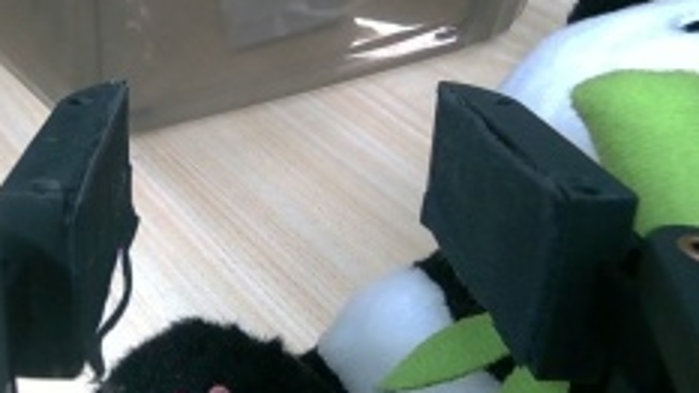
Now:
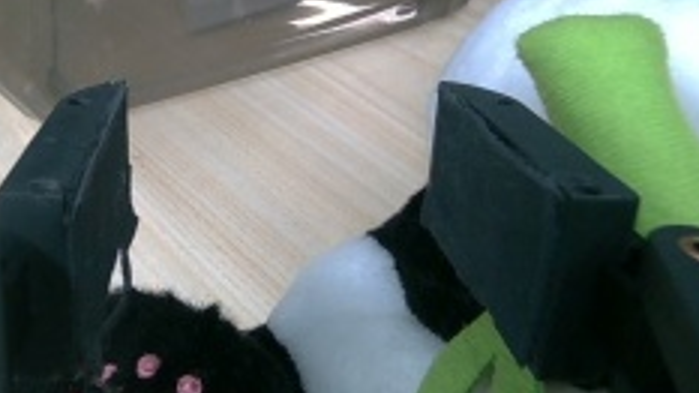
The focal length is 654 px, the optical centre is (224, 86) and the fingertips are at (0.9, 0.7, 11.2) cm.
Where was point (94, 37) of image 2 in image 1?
[137, 53]
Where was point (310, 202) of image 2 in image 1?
[350, 223]
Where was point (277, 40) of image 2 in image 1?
[318, 60]
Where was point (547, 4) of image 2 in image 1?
[597, 46]
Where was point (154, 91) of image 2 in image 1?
[196, 108]
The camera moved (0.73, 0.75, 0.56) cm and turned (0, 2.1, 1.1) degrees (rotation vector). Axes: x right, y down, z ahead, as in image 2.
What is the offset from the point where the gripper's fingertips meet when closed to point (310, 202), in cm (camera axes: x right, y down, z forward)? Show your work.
Match in image 1: (350, 223)
Lens distortion: small
With the camera's turn undone = (350, 223) rotated by (0, -2.1, -1.1) degrees = (328, 220)
Disparity in x = 328 - 310 = 18 px
Pixels from centre = 328 - 224 = 104 px
Depth = (focal length * move right - pixels from centre * move ahead) / disparity = (654 * 0.73 - 104 * 0.56) / 18 = (477.42 - 58.24) / 18 = 419.18 / 18 = 23.3 cm
Right of the camera = (x - centre x) * depth / focal length = (310 - 224) * 23.3 / 654 = 3.1 cm
Down from the camera = (y - centre y) * depth / focal length = (202 - 86) * 23.3 / 654 = 4.1 cm
From the fingertips = (right, down, depth) - fingertips = (3.1, 4.1, 23.3) - (0.9, 0.7, 11.2) = (2.2, 3.4, 12.1) cm
Would the fingertips close on that exact spot? no
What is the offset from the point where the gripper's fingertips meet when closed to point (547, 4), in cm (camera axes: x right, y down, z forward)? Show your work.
Match in image 1: (597, 46)
Lens distortion: small
With the camera's turn undone = (597, 46) rotated by (0, -2.1, -1.1) degrees = (565, 40)
Disparity in y = 40 - 4 = 36 px
Pixels from centre = 40 - 86 = -46 px
Depth = (focal length * move down - pixels from centre * move ahead) / disparity = (654 * 0.75 - (-46) * 0.56) / 36 = (490.5 - (-25.76)) / 36 = 516.26 / 36 = 14.3 cm
Right of the camera = (x - centre x) * depth / focal length = (547 - 224) * 14.3 / 654 = 7.1 cm
Down from the camera = (y - centre y) * depth / focal length = (4 - 86) * 14.3 / 654 = -1.8 cm
From the fingertips = (right, down, depth) - fingertips = (7.1, -1.8, 14.3) - (0.9, 0.7, 11.2) = (6.2, -2.5, 3.1) cm
Would the fingertips close on that exact spot? no
